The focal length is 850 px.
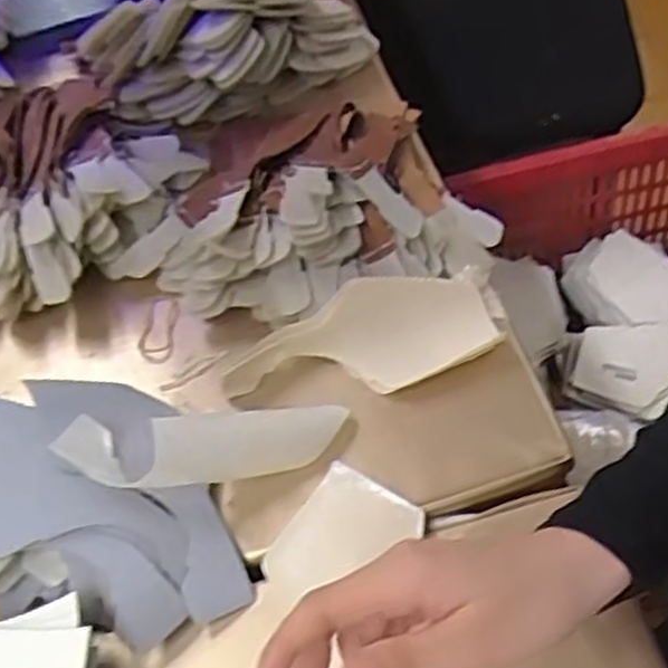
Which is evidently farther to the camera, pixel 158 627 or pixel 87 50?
pixel 87 50

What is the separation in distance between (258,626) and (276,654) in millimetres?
143

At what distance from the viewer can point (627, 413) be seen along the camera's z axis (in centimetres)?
81.5

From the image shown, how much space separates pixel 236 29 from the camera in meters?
0.665

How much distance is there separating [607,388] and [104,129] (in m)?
0.517

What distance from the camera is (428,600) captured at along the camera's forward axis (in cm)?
32.7

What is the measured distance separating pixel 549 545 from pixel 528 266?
0.620m

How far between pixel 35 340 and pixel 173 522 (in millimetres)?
212

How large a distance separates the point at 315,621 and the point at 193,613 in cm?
15.3

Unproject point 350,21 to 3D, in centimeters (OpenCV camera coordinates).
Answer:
(1.5, -25.2, 72.3)

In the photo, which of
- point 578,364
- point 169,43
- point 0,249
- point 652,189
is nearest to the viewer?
point 0,249

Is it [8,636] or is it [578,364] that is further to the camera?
[578,364]

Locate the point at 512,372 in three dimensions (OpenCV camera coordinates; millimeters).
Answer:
(112, 25, 527)

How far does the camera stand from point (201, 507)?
1.585ft

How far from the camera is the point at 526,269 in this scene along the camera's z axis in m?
0.930

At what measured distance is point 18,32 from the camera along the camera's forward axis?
840mm

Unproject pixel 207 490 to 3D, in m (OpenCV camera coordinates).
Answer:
(-0.073, 0.092, 0.489)

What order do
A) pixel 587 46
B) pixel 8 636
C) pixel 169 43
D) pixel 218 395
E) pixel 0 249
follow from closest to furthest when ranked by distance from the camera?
pixel 8 636 < pixel 218 395 < pixel 0 249 < pixel 169 43 < pixel 587 46

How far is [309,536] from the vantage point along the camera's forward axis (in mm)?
477

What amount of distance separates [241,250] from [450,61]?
858mm

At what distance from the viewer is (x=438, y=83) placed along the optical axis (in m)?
1.301

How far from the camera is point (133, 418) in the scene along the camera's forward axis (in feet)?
1.670
